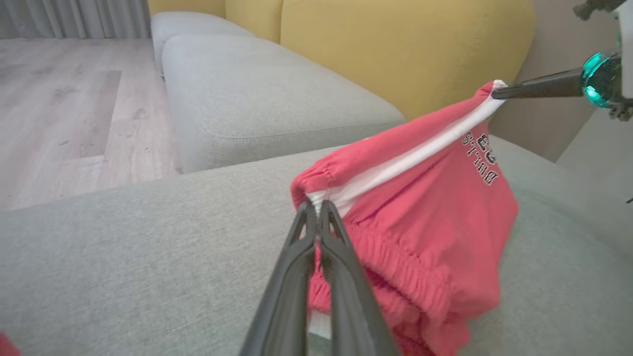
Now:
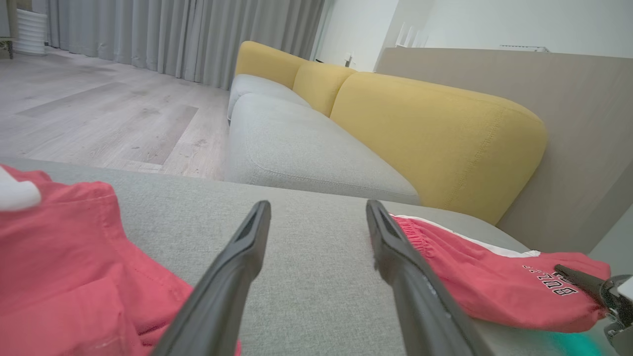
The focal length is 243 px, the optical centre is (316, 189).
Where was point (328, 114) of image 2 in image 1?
[278, 41]
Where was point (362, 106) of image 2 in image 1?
[316, 21]
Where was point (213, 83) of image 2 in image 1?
[130, 34]
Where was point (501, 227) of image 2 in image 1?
[490, 131]
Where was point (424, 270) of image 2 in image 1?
on the gripper
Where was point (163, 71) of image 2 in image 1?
[63, 35]
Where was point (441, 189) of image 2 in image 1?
[429, 105]
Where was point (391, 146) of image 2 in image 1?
[362, 65]
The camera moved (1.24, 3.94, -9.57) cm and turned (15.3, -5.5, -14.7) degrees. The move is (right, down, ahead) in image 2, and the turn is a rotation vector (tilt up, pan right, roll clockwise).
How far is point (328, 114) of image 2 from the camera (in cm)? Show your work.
In image 1: (278, 41)
Lens distortion: small
With the camera's turn undone = (278, 41) rotated by (-15.3, 5.5, 14.7) degrees = (331, 118)
Shift in y = 118 − 114 = 4 px, too small to triangulate
Depth ≈ 165.9 cm
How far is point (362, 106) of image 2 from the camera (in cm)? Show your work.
In image 1: (316, 21)
Lens distortion: small
With the camera's turn undone = (316, 21) rotated by (-15.3, 5.5, 14.7) degrees = (368, 109)
Shift in x = 368 − 362 = 6 px, too small to triangulate
Depth ≈ 125.9 cm
